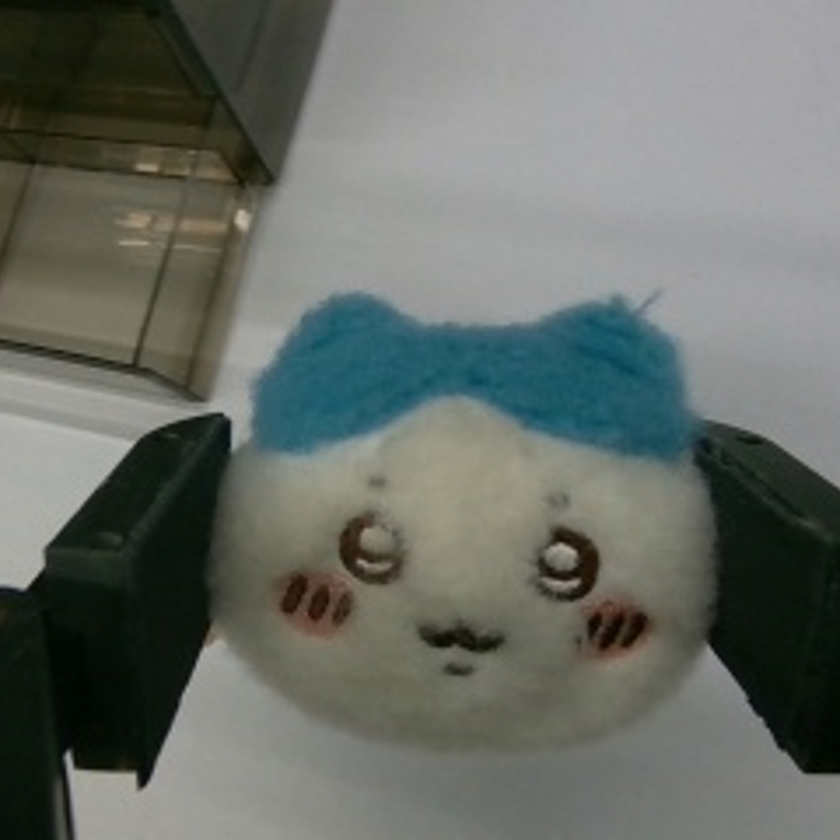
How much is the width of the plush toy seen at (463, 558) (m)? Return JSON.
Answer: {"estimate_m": 0.047}
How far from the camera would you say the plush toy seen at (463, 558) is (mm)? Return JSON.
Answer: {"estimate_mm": 66}
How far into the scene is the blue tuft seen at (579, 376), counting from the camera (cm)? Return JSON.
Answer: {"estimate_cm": 6.9}
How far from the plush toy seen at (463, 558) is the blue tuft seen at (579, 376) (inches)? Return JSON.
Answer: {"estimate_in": 0.8}
